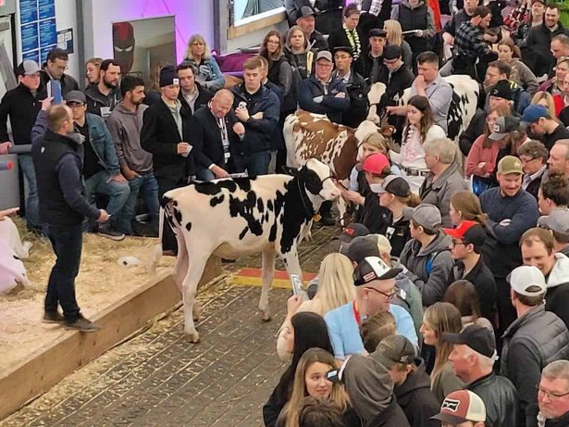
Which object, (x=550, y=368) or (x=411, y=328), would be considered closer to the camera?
(x=550, y=368)

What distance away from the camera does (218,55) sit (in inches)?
739

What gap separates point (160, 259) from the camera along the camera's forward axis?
12501 millimetres

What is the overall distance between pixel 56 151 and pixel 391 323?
4.14 metres

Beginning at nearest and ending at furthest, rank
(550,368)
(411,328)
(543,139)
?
(550,368), (411,328), (543,139)

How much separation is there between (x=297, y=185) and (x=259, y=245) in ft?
2.01

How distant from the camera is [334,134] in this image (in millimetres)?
13584

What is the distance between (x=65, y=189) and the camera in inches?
412

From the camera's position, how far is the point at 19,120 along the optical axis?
13.1m

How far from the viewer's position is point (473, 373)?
6.70 metres

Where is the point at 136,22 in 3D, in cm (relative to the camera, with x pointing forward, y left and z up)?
(1641, 183, 236)

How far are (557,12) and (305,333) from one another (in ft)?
33.8

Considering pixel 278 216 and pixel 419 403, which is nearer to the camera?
pixel 419 403

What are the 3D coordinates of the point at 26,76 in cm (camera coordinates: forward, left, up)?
(1301, 252, 134)

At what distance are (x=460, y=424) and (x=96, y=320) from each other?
5495 millimetres

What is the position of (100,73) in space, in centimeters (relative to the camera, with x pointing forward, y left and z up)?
(1373, 190, 144)

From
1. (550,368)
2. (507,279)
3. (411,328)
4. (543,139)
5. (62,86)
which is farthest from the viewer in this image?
(62,86)

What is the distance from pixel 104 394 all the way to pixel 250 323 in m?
1.88

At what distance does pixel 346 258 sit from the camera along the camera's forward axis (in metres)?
7.82

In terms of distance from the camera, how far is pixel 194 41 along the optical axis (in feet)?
48.5

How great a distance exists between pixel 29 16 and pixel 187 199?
4.49 m

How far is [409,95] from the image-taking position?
13.6 m

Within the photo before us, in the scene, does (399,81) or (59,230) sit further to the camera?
(399,81)
